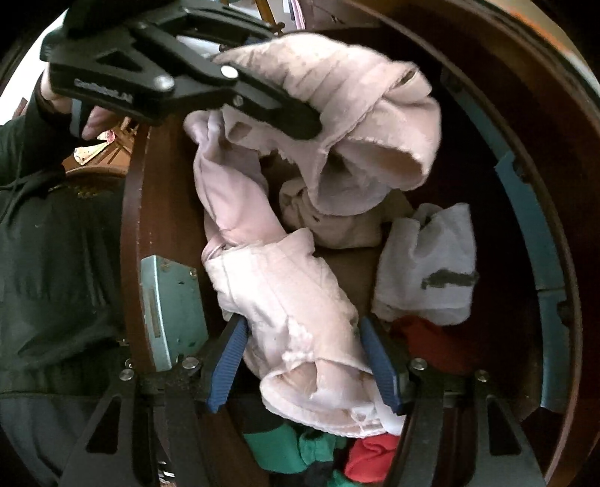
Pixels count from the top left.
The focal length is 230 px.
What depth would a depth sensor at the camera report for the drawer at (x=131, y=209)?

~3.6 inches

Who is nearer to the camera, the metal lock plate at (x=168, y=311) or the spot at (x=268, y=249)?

the metal lock plate at (x=168, y=311)

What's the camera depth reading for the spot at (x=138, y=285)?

~3.3 inches

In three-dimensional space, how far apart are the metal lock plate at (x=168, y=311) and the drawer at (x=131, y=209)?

~2.2 inches

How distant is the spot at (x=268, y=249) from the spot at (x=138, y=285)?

~2.6 inches

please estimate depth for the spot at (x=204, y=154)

~4.6 inches

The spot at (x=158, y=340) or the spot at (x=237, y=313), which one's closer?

the spot at (x=158, y=340)

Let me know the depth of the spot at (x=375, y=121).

~2.4 inches

